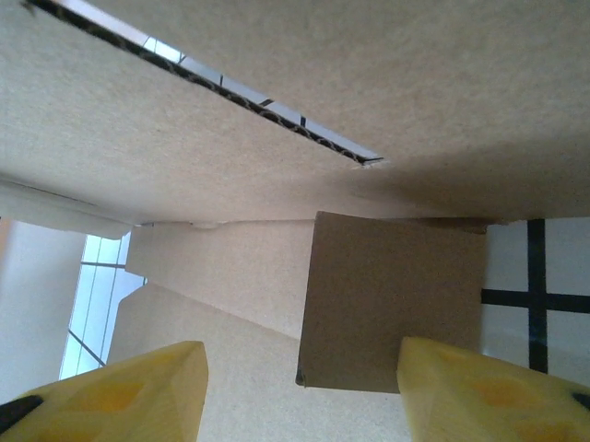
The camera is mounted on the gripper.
Straight-line distance, the surface at [39, 264] to the surface at [486, 258]: 64cm.
The distance between the camera and the surface at [39, 264] comes out to 56cm.
The depth of the surface at [521, 381] is 7cm.
The surface at [173, 235] has a depth from the camera of 28cm.
